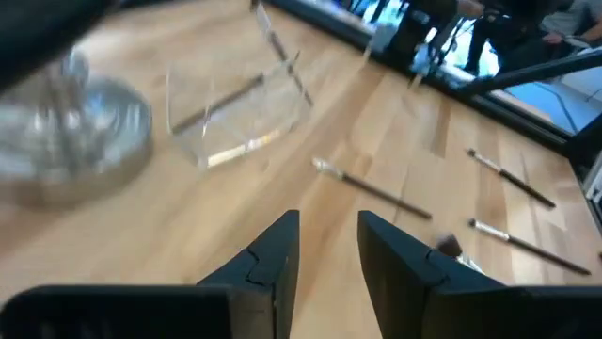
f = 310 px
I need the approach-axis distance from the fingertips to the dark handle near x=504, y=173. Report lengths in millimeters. 313 millimeters
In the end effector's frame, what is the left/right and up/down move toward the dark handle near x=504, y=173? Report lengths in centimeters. right by 27.9 centimeters and down by 9.5 centimeters
